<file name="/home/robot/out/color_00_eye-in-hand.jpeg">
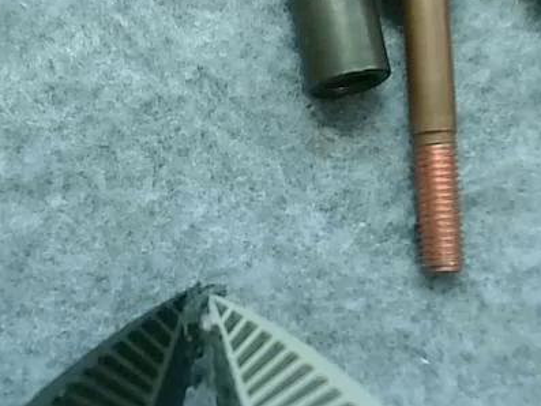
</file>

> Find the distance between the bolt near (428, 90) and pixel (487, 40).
2.2 centimetres
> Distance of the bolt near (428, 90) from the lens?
13.0 centimetres
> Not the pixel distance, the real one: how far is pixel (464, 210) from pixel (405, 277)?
1.9 centimetres
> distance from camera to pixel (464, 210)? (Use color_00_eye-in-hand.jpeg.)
13.7 centimetres
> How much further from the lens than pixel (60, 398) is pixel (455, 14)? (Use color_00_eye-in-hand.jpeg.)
4.8 centimetres
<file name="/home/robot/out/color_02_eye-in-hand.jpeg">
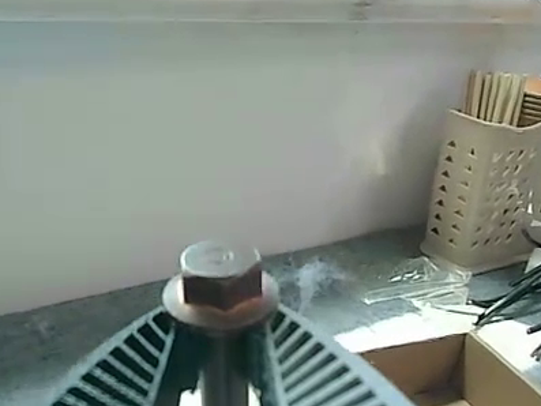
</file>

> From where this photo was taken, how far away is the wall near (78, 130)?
47.7 centimetres
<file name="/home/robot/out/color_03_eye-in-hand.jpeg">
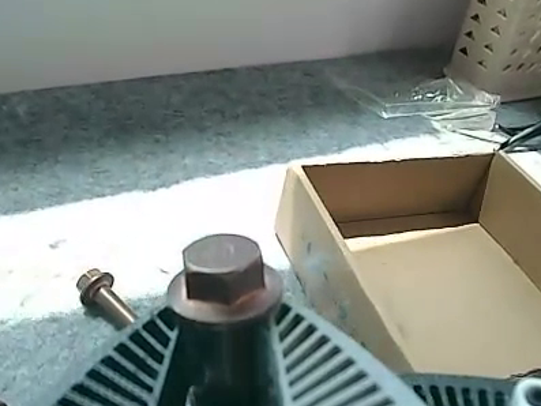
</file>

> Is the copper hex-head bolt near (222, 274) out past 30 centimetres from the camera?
no
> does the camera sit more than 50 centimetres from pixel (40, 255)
no
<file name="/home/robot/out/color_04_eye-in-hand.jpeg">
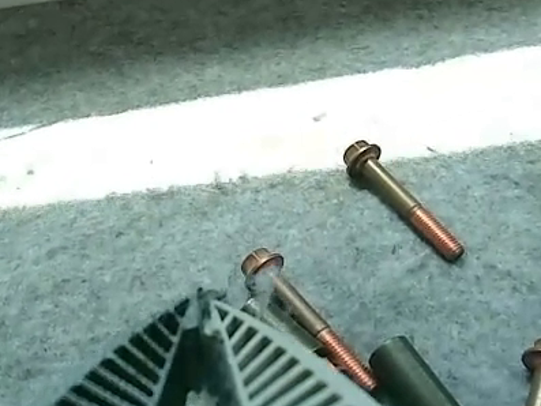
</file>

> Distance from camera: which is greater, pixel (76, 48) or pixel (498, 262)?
pixel (76, 48)
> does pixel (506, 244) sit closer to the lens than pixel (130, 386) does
no
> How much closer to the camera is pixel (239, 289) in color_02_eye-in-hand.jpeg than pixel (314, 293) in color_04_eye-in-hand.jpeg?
15.6 centimetres
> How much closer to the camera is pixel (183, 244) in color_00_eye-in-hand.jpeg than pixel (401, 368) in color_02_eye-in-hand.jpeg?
29.6 centimetres
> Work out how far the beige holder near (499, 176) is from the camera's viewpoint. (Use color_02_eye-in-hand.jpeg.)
61.2 centimetres
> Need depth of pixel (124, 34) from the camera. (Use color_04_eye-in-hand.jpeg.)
40.7 centimetres
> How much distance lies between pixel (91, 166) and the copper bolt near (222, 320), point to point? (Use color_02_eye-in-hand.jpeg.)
40.8 centimetres
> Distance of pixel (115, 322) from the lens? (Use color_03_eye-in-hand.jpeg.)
30.1 centimetres
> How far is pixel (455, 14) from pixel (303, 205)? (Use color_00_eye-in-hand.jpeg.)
5.5 centimetres
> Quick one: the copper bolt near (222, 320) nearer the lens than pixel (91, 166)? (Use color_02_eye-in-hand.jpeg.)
yes
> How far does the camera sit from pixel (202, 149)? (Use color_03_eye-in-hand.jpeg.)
43.8 centimetres
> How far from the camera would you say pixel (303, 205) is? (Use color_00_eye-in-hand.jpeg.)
13.6 centimetres
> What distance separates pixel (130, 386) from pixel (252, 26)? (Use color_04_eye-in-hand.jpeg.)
34.5 centimetres
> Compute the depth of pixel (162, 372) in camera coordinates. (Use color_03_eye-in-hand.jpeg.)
10.6 centimetres
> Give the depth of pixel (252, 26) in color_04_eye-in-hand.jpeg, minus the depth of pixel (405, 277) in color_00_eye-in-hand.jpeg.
27.6 centimetres
